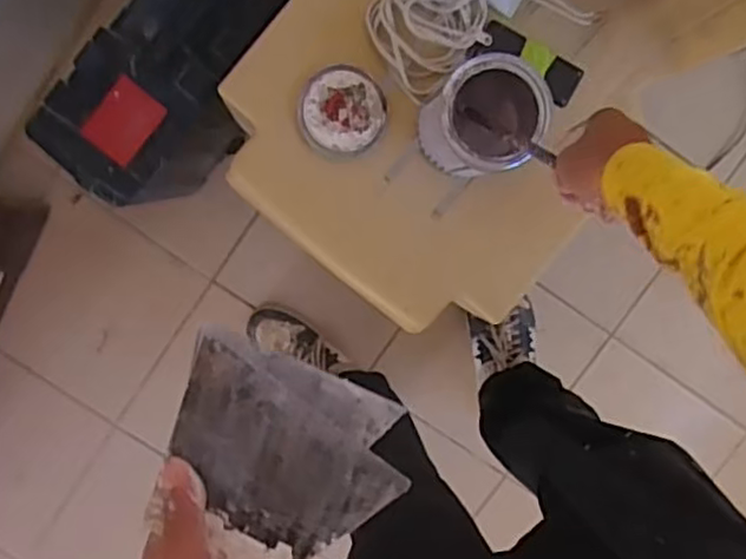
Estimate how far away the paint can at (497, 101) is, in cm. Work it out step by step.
Opposite edges: (418, 116), (551, 116)
True size ≈ 13.3 cm
Size in the image = 551 - 418 = 133 px
Focal length ≈ 750 px
Depth = focal length · true size / size in the image = 750 · 13.3 / 133 = 75.0 cm
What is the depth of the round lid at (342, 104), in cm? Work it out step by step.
Opposite edges: (342, 64), (342, 154)
True size ≈ 9.6 cm
Size in the image = 154 - 64 = 90 px
Depth = focal length · true size / size in the image = 750 · 9.6 / 90 = 80.0 cm
